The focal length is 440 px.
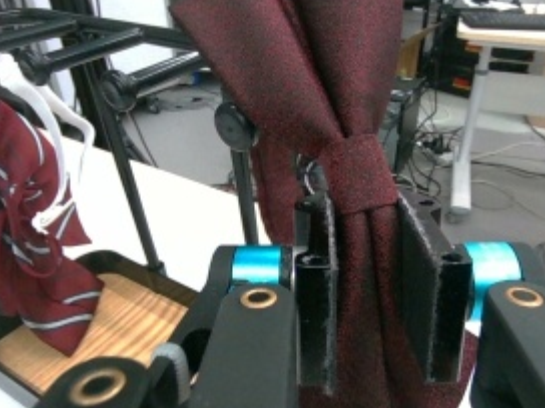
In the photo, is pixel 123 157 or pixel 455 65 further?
pixel 455 65

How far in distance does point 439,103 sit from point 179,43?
2551mm

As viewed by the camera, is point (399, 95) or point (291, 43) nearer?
point (291, 43)

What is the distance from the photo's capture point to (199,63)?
0.503 feet

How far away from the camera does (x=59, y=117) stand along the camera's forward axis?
261 mm

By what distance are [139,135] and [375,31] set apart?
7.619 ft

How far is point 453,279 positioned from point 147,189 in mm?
446

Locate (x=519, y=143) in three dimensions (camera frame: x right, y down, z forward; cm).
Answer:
(119.7, -29.7, 199.5)

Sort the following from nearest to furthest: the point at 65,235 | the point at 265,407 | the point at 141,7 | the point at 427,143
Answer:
1. the point at 265,407
2. the point at 65,235
3. the point at 427,143
4. the point at 141,7

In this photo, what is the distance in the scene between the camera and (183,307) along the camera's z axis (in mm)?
300

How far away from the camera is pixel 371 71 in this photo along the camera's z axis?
0.091 metres

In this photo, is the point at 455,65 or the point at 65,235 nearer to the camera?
the point at 65,235

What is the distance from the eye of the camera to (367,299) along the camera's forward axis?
85 mm

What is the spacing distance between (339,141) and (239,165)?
0.118 meters

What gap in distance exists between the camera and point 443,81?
2.528 m

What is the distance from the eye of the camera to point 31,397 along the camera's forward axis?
0.777ft

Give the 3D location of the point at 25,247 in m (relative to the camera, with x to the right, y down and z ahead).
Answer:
(-0.134, 0.024, 0.252)

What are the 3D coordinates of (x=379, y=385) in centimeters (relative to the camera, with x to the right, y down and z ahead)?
(2.1, 3.5, 8.1)

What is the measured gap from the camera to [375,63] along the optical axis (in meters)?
0.092

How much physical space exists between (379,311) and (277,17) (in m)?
0.065

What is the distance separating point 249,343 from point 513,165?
2058mm

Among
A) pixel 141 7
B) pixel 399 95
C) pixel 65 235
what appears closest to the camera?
pixel 65 235

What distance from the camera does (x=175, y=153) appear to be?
2.140 metres
